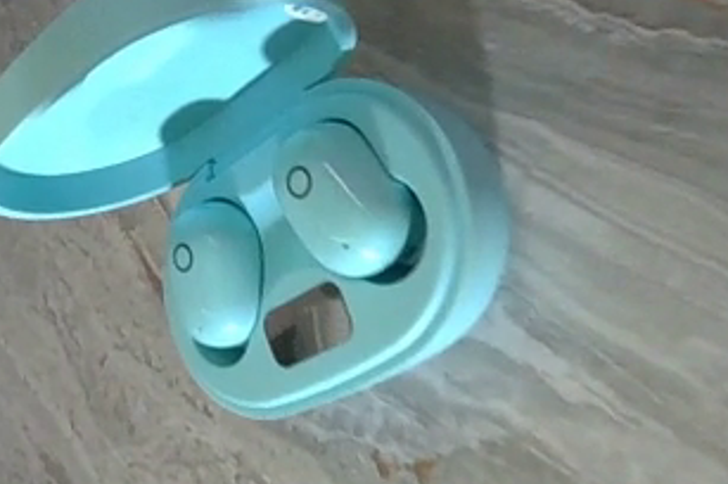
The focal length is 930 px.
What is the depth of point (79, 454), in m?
0.20
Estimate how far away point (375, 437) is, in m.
0.14
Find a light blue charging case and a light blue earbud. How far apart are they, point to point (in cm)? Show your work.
Light blue charging case: at (171, 79), depth ≈ 13.1 cm
Light blue earbud: at (347, 207), depth ≈ 11.6 cm
Offset in the image plane ≈ 3.1 cm
Depth offset = 13.1 - 11.6 = 1.5 cm
Distance = sqrt(offset in the image plane^2 + depth offset^2) = sqrt(3.1^2 + 1.5^2) = 3.4 cm
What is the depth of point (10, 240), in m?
0.21
